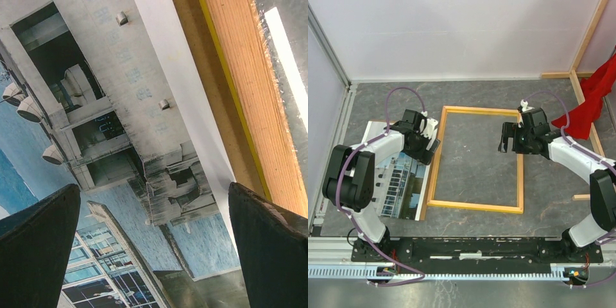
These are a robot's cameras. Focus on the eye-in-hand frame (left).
Input: How far must the end effector move forward until its tips are level with the rail seen at (259, 97)?
1: 3.8 centimeters
2: 1.8 centimeters
Output: 2
Input: how far is the brown strip seen at (215, 78) off the gripper centerline, left or right?
1: left by 2.9 centimeters
2: right by 2.9 centimeters
Output: 2
Input: How far laterally do the gripper fingers have to travel to be aligned with the rail seen at (259, 97)?
1: right by 4.8 centimeters
2: left by 4.8 centimeters
Output: 1
Input: How far must the jaws travel forward to reach the level of the brown strip seen at (215, 78)?
1: 1.4 centimeters
2: 2.8 centimeters
Output: 2
